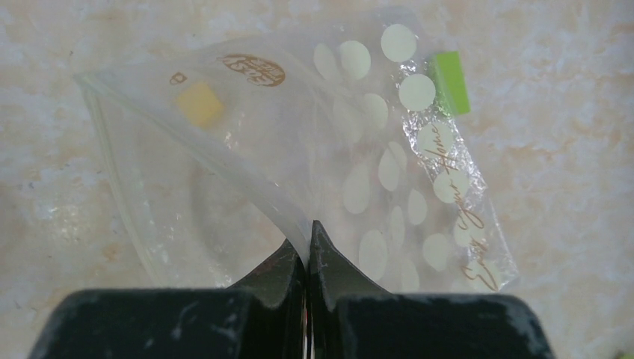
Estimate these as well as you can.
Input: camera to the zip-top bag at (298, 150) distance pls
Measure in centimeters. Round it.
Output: That's 27 cm.
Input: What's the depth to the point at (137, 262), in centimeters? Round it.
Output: Depth: 25 cm.
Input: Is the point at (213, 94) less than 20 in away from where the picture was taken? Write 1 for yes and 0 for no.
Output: 1
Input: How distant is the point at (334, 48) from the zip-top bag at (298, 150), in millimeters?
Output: roughly 92 mm
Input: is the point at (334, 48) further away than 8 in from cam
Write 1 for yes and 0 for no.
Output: 1
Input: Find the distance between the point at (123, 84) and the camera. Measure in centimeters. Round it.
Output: 25 cm from the camera.
